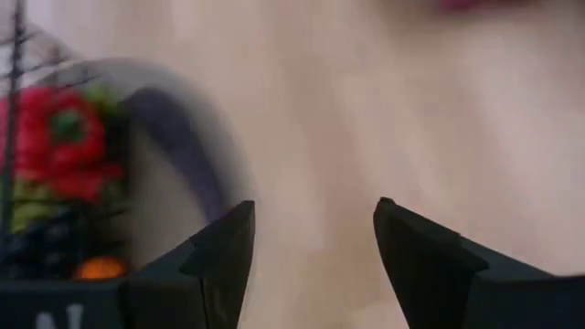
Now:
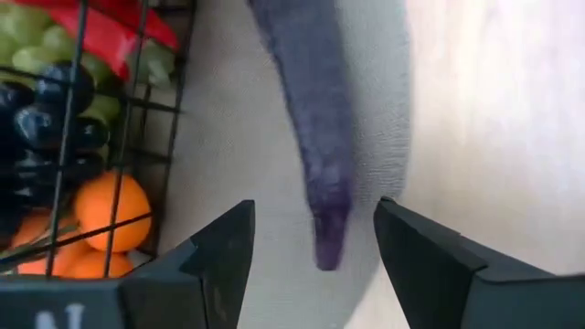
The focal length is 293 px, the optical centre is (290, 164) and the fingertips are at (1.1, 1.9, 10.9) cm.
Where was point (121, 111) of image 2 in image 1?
[90, 225]
